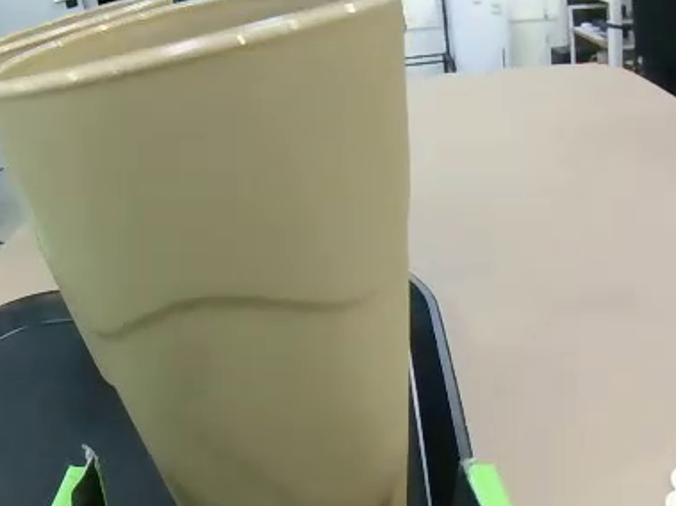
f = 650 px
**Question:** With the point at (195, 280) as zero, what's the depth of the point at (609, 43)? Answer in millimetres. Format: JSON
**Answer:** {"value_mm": 2372}

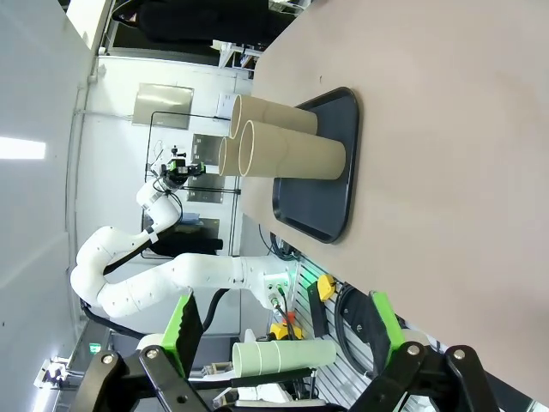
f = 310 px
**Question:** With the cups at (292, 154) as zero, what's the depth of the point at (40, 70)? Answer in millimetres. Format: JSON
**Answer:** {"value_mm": 1686}

